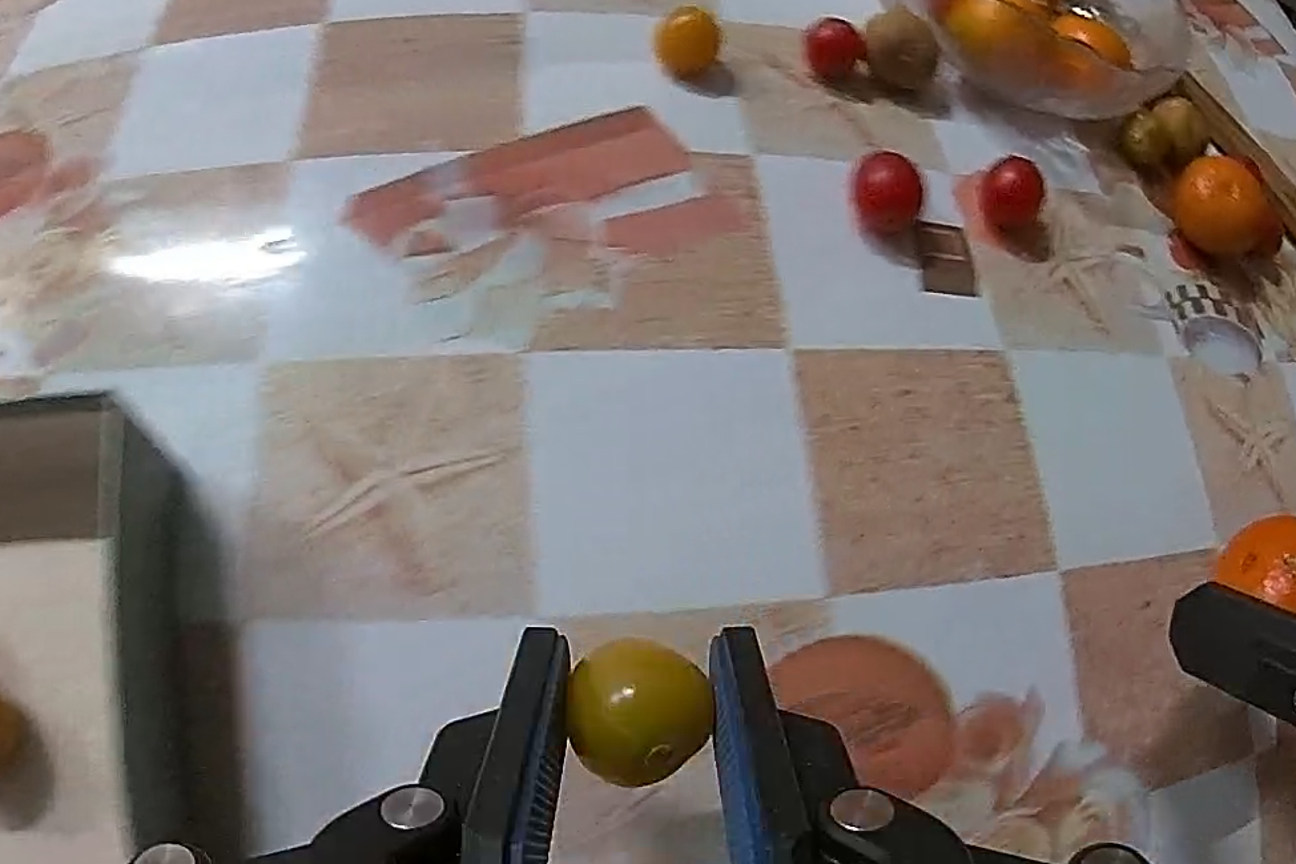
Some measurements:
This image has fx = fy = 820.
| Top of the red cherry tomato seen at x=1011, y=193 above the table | 1.9 cm |
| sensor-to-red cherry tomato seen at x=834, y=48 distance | 23.3 cm |
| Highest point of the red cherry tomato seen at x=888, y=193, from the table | 1.9 cm |
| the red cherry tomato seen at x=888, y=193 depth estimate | 20.9 cm |
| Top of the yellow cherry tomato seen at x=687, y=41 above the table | 1.7 cm |
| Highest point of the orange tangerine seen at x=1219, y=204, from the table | 3.1 cm |
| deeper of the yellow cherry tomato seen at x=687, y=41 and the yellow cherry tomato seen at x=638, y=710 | the yellow cherry tomato seen at x=687, y=41 |
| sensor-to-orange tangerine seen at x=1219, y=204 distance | 22.3 cm |
